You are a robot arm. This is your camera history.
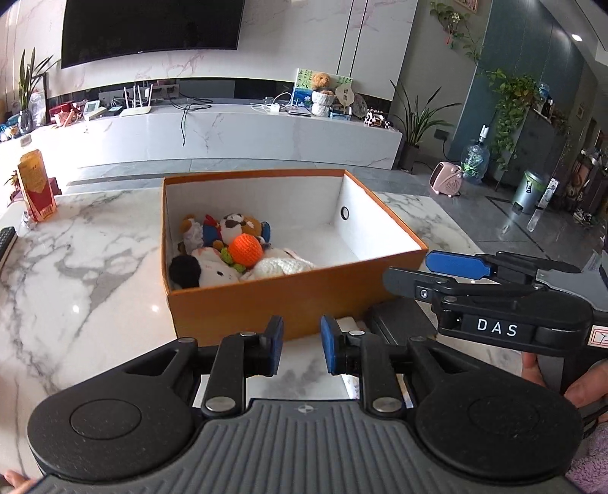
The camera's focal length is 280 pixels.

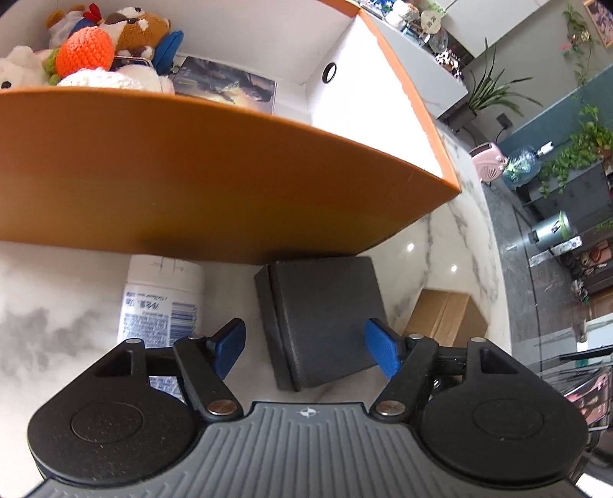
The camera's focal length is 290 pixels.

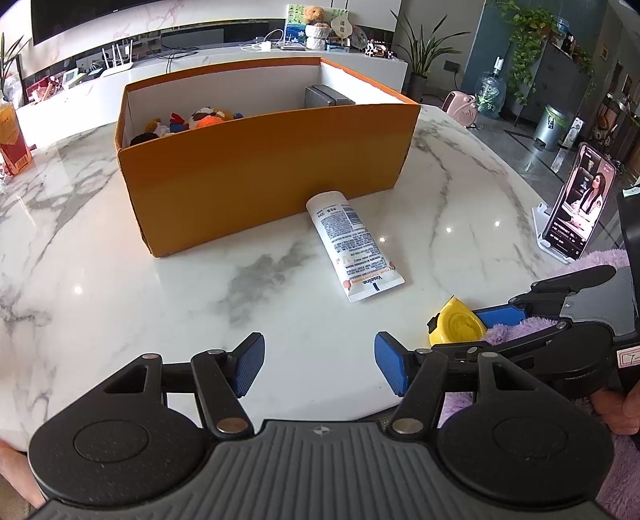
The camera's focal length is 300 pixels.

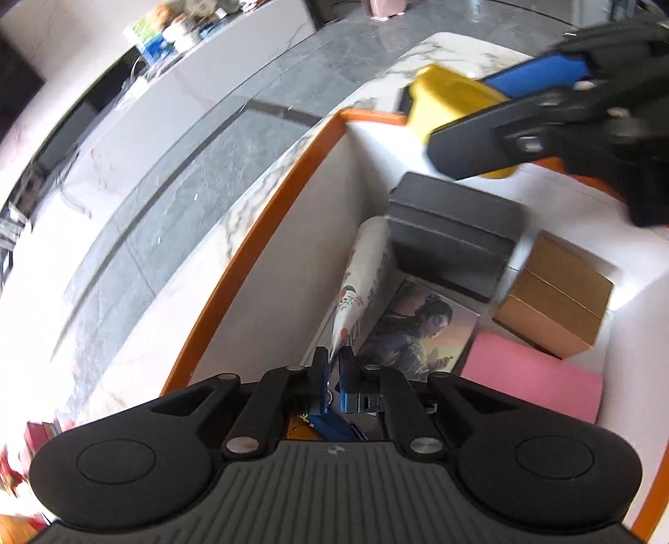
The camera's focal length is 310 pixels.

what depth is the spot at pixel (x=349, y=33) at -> Maybe 1.21 m.
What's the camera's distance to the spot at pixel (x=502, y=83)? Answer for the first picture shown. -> 1.66 m from the camera.
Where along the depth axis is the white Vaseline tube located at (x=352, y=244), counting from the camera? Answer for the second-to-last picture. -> The white Vaseline tube located at (x=352, y=244) sits about 0.26 m away.
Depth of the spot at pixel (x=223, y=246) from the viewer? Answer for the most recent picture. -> Somewhere near 0.28 m.
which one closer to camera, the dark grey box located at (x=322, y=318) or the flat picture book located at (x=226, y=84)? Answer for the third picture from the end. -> The dark grey box is the nearer one.
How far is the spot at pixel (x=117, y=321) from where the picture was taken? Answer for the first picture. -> Roughly 0.29 m.
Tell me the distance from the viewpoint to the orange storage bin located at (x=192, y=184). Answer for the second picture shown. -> I'd say 0.09 m.
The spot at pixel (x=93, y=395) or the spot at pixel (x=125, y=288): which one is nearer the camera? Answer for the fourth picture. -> the spot at pixel (x=93, y=395)
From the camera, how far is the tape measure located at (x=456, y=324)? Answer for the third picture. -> The tape measure located at (x=456, y=324) sits about 0.21 m away.
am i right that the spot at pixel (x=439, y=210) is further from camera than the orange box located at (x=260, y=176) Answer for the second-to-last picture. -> Yes.
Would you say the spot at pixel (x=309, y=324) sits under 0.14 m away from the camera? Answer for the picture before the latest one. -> No.
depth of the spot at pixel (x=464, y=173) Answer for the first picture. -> I'd say 2.24 m.
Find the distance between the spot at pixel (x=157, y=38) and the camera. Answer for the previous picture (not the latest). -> I'd say 1.15 m.
